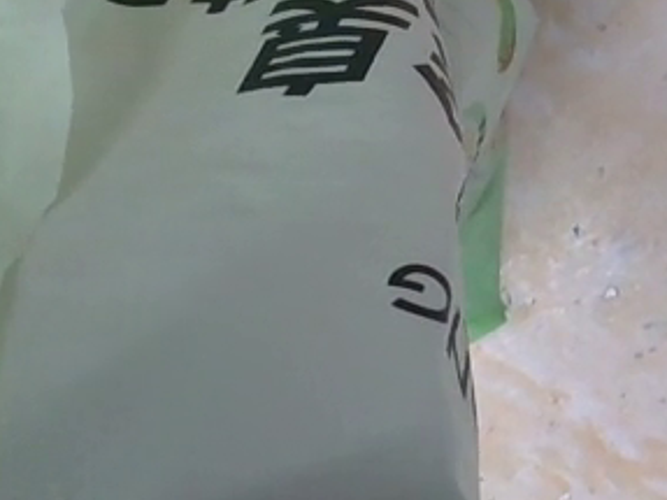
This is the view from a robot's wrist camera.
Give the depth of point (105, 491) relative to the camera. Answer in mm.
81
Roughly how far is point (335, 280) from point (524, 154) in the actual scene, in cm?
24.0
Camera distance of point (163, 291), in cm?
9.7
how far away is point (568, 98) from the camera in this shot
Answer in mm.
322
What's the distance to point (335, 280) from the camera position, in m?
0.101
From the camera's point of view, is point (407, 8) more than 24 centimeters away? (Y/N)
N
